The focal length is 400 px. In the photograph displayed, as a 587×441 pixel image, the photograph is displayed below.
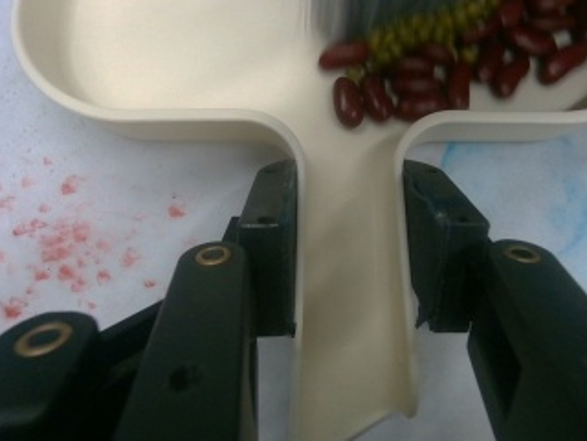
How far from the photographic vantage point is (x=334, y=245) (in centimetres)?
9.8

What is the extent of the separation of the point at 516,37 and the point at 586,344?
0.290 feet

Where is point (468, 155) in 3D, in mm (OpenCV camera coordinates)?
(51, -19, 112)

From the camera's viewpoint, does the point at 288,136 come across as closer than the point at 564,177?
Yes

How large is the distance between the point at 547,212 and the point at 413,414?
0.224ft

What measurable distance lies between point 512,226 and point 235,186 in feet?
0.260

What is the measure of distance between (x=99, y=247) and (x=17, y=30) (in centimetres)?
5.6

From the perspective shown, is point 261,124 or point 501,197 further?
point 501,197

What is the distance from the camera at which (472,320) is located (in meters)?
0.064

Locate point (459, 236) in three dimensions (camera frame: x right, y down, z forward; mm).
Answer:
(26, 2, 59)

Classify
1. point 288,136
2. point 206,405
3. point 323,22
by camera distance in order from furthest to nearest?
point 323,22 > point 288,136 > point 206,405

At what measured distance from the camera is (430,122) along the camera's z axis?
89 mm

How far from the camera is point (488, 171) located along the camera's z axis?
0.363 feet

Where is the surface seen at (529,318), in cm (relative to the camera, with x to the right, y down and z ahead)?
(2.9, 1.2, 4.6)

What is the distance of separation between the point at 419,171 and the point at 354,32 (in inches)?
1.87

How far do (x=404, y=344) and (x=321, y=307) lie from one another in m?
0.021

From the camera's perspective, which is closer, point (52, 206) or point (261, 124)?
point (261, 124)

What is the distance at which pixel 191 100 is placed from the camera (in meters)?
0.109

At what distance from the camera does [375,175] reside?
3.90 inches

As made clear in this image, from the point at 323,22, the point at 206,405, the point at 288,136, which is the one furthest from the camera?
the point at 323,22

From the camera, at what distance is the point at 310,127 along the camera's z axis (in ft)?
0.341

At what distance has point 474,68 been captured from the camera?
0.103 meters

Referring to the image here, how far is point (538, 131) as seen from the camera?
0.092 metres
